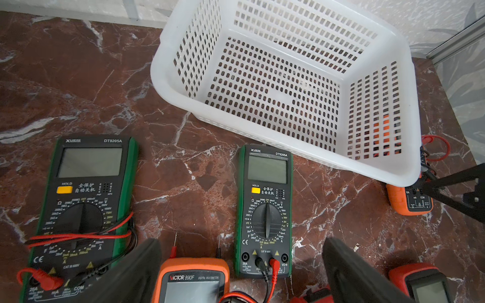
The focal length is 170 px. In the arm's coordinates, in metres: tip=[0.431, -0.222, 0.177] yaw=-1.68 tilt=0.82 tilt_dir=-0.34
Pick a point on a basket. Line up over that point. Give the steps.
Basket: at (293, 73)
Going straight down, the gripper lands at: (214, 224)
Gap right in the picture ≈ 0.149 m
Gap up in the picture ≈ 0.271 m
Picture right, in the arm's axes = (cos(yaw), sin(yaw)) = (cos(-1.68), sin(-1.68)) = (-0.109, -0.994)
Picture up, in the arm's axes = (-sin(yaw), cos(yaw)) = (0.994, -0.109)
Move = gap right * picture right + gap up * picture up = 0.149 * (-0.109, -0.994) + 0.271 * (0.994, -0.109) = (0.253, -0.178) m
Target = tip + move = (0.431, -0.222) + (0.253, -0.178) = (0.684, -0.400) m
Length of the move = sqrt(0.253^2 + (-0.178)^2) = 0.309 m
Already lined up (within 0.02 m)? 0.309 >= 0.02, so no
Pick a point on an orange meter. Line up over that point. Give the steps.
Orange meter: at (192, 280)
Going straight down, the gripper lands at: (214, 224)
Gap right in the picture ≈ -0.026 m
Gap up in the picture ≈ -0.050 m
Picture right, in the arm's axes = (cos(yaw), sin(yaw)) = (cos(-1.68), sin(-1.68)) = (-0.109, -0.994)
Picture up, in the arm's axes = (-sin(yaw), cos(yaw)) = (0.994, -0.109)
Move = gap right * picture right + gap up * picture up = -0.026 * (-0.109, -0.994) + (-0.050) * (0.994, -0.109) = (-0.047, 0.031) m
Target = tip + move = (0.431, -0.222) + (-0.047, 0.031) = (0.384, -0.191) m
Length of the move = sqrt((-0.047)^2 + 0.031^2) = 0.056 m
Already lined up (within 0.02 m)? 0.056 >= 0.02, so no
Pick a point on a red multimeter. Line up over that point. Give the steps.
Red multimeter: at (418, 279)
Going straight down, the gripper lands at: (214, 224)
Gap right in the picture ≈ 0.313 m
Gap up in the picture ≈ -0.078 m
Picture right, in the arm's axes = (cos(yaw), sin(yaw)) = (cos(-1.68), sin(-1.68)) = (-0.109, -0.994)
Picture up, in the arm's axes = (-sin(yaw), cos(yaw)) = (0.994, -0.109)
Move = gap right * picture right + gap up * picture up = 0.313 * (-0.109, -0.994) + (-0.078) * (0.994, -0.109) = (-0.112, -0.303) m
Target = tip + move = (0.431, -0.222) + (-0.112, -0.303) = (0.319, -0.525) m
Length of the move = sqrt((-0.112)^2 + (-0.303)^2) = 0.323 m
Already lined up (within 0.02 m)? 0.323 >= 0.02, so no
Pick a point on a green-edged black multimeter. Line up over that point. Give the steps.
Green-edged black multimeter: at (263, 227)
Going straight down, the gripper lands at: (214, 224)
Gap right in the picture ≈ 0.065 m
Gap up in the picture ≈ -0.003 m
Picture right, in the arm's axes = (cos(yaw), sin(yaw)) = (cos(-1.68), sin(-1.68)) = (-0.109, -0.994)
Picture up, in the arm's axes = (-sin(yaw), cos(yaw)) = (0.994, -0.109)
Move = gap right * picture right + gap up * picture up = 0.065 * (-0.109, -0.994) + (-0.003) * (0.994, -0.109) = (-0.010, -0.064) m
Target = tip + move = (0.431, -0.222) + (-0.010, -0.064) = (0.421, -0.286) m
Length of the move = sqrt((-0.010)^2 + (-0.064)^2) = 0.065 m
Already lined up (within 0.02 m)? 0.065 >= 0.02, so no
